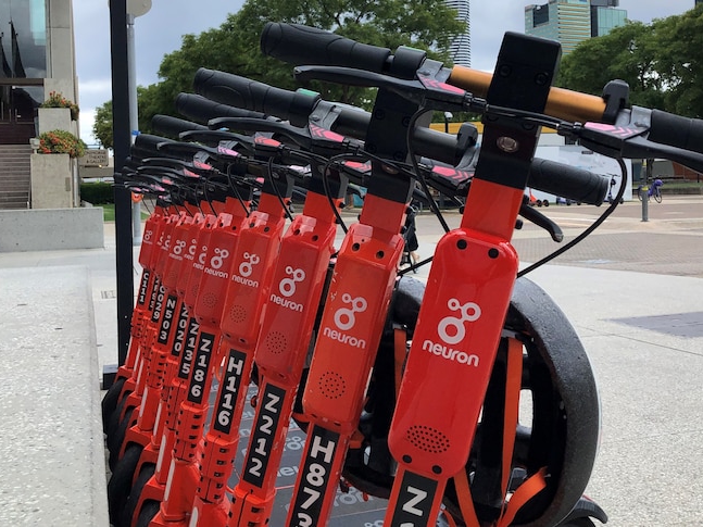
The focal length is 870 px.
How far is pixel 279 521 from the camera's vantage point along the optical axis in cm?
295

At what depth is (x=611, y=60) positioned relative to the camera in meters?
52.8

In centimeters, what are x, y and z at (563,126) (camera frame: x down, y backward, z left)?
(-23, -147, -36)

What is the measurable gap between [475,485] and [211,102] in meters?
1.57

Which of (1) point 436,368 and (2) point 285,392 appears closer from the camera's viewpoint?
(1) point 436,368

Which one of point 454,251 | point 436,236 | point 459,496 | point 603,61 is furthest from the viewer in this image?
point 603,61

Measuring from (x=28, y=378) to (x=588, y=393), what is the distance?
178 centimetres

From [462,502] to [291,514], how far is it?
0.43m

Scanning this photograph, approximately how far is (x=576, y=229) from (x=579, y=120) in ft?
69.1

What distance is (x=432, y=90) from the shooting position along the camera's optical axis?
5.10 ft

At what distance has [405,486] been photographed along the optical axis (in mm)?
1690

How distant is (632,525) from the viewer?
3241mm

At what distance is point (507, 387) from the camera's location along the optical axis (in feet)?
6.08

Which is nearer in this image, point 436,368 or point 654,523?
point 436,368

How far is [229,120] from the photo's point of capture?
2.12 metres

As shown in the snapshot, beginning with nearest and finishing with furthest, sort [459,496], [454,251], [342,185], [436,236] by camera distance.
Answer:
1. [454,251]
2. [459,496]
3. [342,185]
4. [436,236]

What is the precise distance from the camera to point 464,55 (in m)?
2.40

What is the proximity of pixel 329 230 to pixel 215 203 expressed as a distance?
103 centimetres

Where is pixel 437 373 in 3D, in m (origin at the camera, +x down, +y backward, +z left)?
(0.20, -1.58, -0.16)

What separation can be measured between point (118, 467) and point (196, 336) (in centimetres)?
76

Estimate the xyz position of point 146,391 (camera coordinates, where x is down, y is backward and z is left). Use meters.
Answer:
(0.55, -3.75, 0.88)

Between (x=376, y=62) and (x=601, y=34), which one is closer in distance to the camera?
(x=376, y=62)

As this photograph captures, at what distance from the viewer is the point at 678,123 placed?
144 cm
